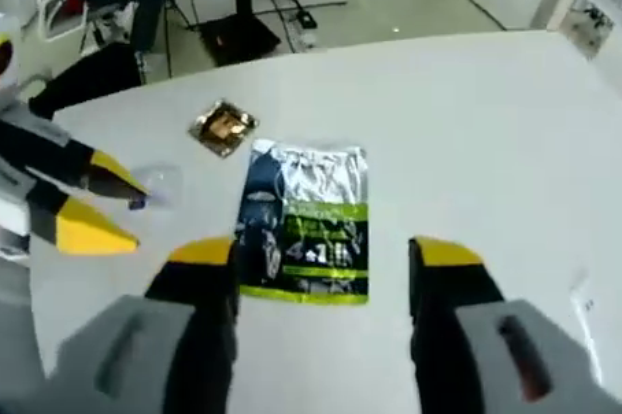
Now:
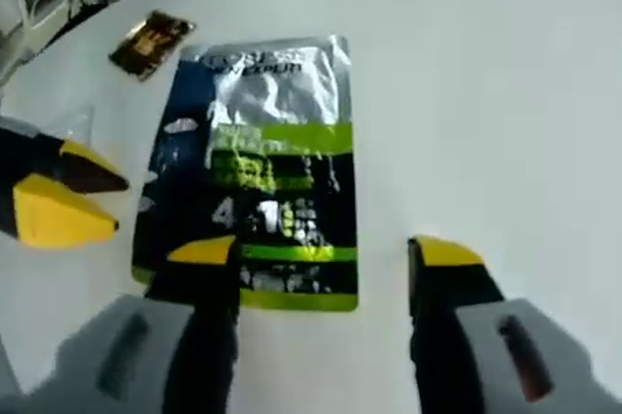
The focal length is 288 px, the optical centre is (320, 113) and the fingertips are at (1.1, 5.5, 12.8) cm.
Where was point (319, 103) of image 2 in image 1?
[349, 190]
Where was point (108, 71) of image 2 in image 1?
[190, 144]
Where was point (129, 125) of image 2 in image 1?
[216, 189]
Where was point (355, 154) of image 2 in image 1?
[369, 221]
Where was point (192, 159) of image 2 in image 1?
[271, 218]
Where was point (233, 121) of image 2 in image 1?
[297, 197]
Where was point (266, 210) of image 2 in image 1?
[320, 249]
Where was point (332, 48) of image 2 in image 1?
[356, 156]
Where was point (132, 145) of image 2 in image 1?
[220, 204]
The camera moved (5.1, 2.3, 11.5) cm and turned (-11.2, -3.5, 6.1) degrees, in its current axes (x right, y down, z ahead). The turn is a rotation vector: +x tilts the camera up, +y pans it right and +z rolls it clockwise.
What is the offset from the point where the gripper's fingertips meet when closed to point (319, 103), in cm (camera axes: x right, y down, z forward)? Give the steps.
In image 1: (349, 190)
Lens distortion: small
Without the rotation = (349, 190) rotated by (11.2, 3.5, -6.1) degrees = (371, 128)
Parallax in x = 371 - 319 = 52 px
Pixels from centre = 371 - 320 = 51 px
Depth = (focal length * move right - pixels from centre * move ahead) / parallax = (288 * 5.1 - 51 * 11.5) / 52 = (1468.8 - 586.5) / 52 = 882.3 / 52 = 17.0 cm
Right of the camera = (x - centre x) * depth / focal length = (319 - 320) * 17.0 / 288 = -0.1 cm
Down from the camera = (y - centre y) * depth / focal length = (103 - 113) * 17.0 / 288 = -0.6 cm
From the fingertips = (right, down, depth) - fingertips = (-0.1, -0.6, 17.0) - (1.1, 5.5, 12.8) = (-1.2, -6.1, 4.2) cm
Between the fingers? no
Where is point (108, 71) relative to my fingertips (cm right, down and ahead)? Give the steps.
In image 1: (190, 144)
Lens distortion: too large to triangulate
Depth ~ 19.2 cm
Right of the camera ~ -17.8 cm
Down from the camera ~ -3.5 cm
From the fingertips = (right, down, depth) - fingertips = (-17.8, -3.5, 19.2) - (1.1, 5.5, 12.8) = (-18.9, -9.0, 6.4) cm
Between the fingers? no
